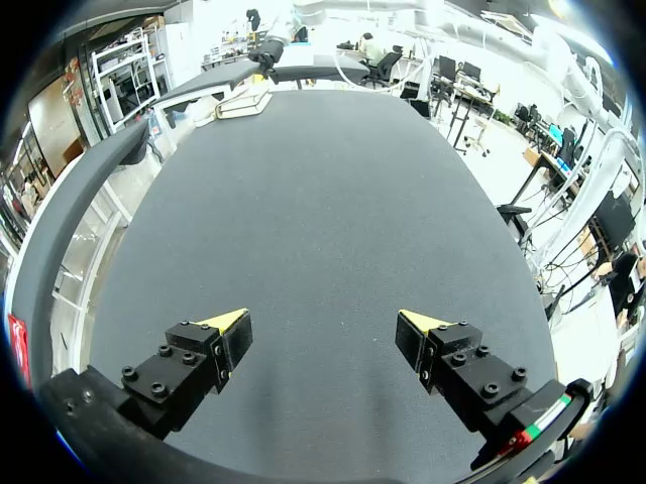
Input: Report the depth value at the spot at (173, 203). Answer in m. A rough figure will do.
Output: Approximately 0.30m.
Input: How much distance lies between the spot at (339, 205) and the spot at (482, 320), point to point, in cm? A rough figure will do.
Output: It's about 25cm.
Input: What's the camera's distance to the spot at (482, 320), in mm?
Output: The camera is 197mm from the spot at (482, 320).
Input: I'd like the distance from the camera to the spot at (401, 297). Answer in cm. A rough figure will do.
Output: It's roughly 22cm from the lens.
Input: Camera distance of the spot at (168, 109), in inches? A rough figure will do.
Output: 41in from the camera.
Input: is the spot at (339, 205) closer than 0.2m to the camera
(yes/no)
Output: no
